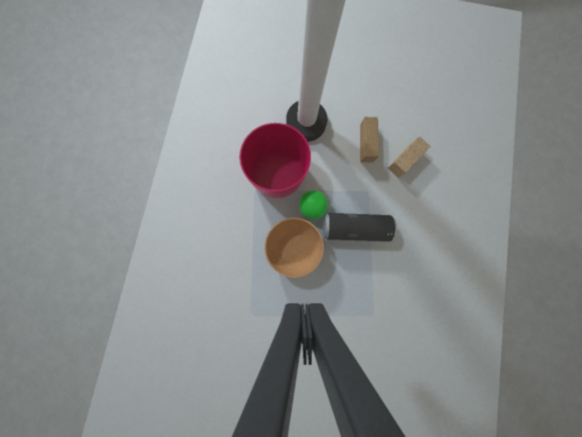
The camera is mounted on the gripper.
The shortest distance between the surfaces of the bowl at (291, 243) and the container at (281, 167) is 47 mm.
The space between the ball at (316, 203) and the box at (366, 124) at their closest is 117 mm.
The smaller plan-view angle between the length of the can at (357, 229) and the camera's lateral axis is 2°.
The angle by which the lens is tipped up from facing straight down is 8°.
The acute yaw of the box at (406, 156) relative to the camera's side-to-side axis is 46°.
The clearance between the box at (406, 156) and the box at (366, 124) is 34 mm.
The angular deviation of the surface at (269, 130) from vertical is 4°.
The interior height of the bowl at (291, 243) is 45 mm.
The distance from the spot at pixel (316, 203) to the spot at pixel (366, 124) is 206 mm.
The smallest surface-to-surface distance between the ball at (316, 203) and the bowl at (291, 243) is 12 mm.
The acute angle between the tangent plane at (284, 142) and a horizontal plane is 84°.
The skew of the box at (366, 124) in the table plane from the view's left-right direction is 88°.
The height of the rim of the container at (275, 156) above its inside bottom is 81 mm.
